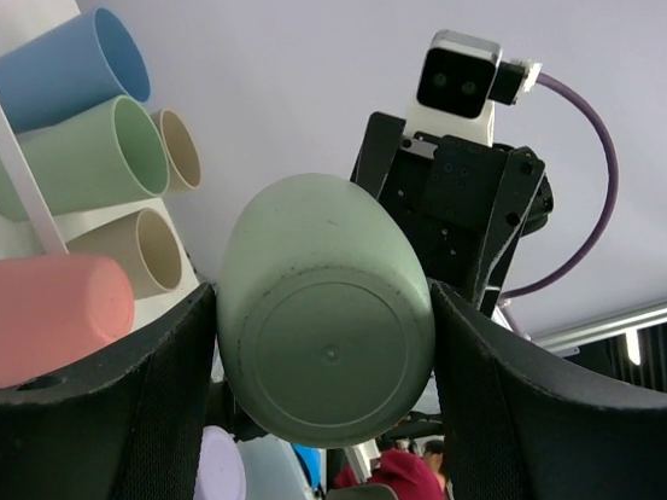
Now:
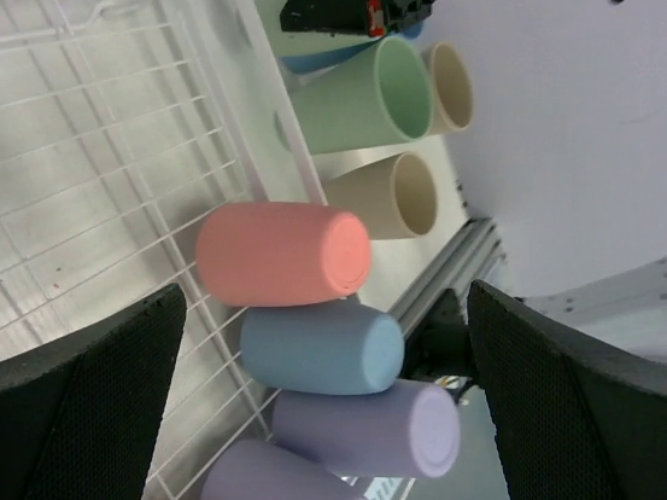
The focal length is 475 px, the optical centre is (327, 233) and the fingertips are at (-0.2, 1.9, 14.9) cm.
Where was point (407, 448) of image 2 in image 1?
[201, 496]
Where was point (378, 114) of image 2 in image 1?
[119, 167]
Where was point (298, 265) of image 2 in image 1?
[56, 316]
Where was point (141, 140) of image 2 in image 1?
out of view
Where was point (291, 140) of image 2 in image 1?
[20, 189]
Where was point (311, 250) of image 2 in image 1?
[74, 297]
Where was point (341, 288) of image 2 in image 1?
[108, 336]
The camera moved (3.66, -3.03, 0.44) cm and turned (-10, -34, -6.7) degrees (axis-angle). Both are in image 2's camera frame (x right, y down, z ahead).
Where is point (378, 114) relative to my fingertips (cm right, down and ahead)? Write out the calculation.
Match in image 1: (119, 167)
Lens distortion: small
Corrected for the turn = (119, 167) rotated by (10, 34, 6.7) degrees = (425, 78)
Shift in x = 425 − 378 = 47 px
Pixels from centre = 425 − 327 = 98 px
Depth = (focal length × move right − pixels from centre × move ahead) / shift = (475 × 3.66 − 98 × 0.44) / 47 = (1738.5 − 43.12) / 47 = 1695.38 / 47 = 36.1 cm
Right of the camera = (x − centre x) × depth / focal length = (378 − 327) × 36.1 / 475 = 3.9 cm
Down from the camera = (y − centre y) × depth / focal length = (114 − 233) × 36.1 / 475 = -9.0 cm
From the fingertips = (right, down, depth) − fingertips = (3.9, -9.0, 36.1) − (-0.2, 1.9, 14.9) = (4.1, -10.9, 21.2) cm
Is that point where the fingertips would close? no
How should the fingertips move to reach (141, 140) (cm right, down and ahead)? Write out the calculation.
Match in image 1: out of view, so can't triangulate
Depth by eye ≈ 34.6 cm
Right of the camera ≈ -13.7 cm
Down from the camera ≈ -6.8 cm
From the fingertips = (right, down, depth) − fingertips = (-13.7, -6.8, 34.6) − (-0.2, 1.9, 14.9) = (-13.5, -8.7, 19.7) cm
Is that point where the fingertips would close? no
